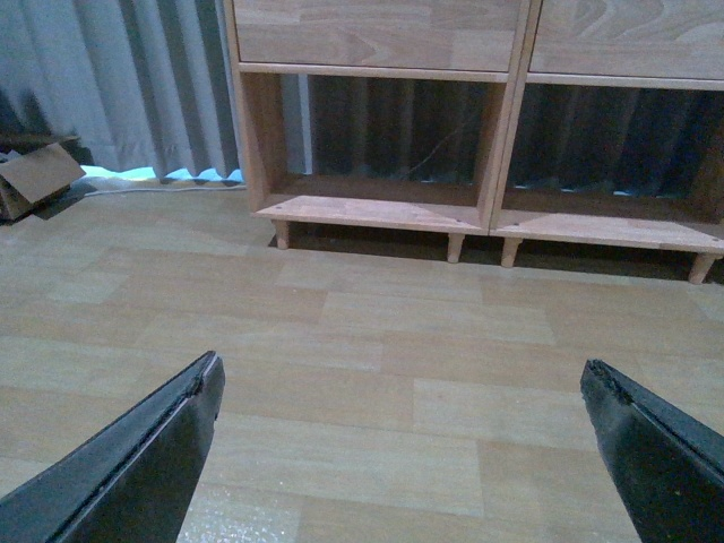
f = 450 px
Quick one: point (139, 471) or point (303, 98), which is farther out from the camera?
Point (303, 98)

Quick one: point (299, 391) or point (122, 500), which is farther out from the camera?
Point (299, 391)

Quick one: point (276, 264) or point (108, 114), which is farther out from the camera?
Point (108, 114)

